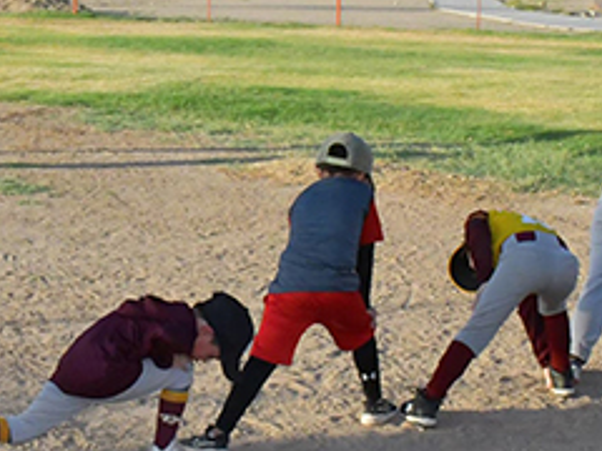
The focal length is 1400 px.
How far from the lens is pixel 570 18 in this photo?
36.3 metres

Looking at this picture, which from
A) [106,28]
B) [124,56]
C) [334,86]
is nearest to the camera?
[334,86]

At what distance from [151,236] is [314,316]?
354 centimetres

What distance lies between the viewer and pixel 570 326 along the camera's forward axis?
597 cm

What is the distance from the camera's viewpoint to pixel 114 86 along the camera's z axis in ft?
53.6

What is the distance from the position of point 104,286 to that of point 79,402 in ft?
8.10

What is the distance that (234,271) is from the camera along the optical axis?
24.1 feet

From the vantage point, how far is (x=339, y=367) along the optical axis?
19.0 ft

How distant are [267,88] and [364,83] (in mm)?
1542

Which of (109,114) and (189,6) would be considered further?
(189,6)

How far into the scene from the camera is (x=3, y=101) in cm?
1467

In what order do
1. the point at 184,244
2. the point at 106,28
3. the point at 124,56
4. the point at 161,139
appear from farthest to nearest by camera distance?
the point at 106,28 > the point at 124,56 > the point at 161,139 > the point at 184,244

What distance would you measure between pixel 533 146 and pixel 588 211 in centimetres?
263

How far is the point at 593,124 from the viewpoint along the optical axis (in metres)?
13.4

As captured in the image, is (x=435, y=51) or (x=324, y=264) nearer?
(x=324, y=264)

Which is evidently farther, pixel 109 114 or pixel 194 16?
pixel 194 16

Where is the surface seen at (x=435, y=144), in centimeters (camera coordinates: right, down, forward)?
(112, -69, 1198)

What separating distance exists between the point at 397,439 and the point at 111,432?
994 millimetres

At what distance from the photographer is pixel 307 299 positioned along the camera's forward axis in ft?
15.5

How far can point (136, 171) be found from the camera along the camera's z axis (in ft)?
34.4

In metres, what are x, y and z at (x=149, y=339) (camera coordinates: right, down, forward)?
(-0.46, 0.35, 4.29)

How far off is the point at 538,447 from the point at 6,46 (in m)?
19.0

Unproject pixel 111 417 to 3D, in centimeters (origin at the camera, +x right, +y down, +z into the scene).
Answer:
(-69, 69, 508)
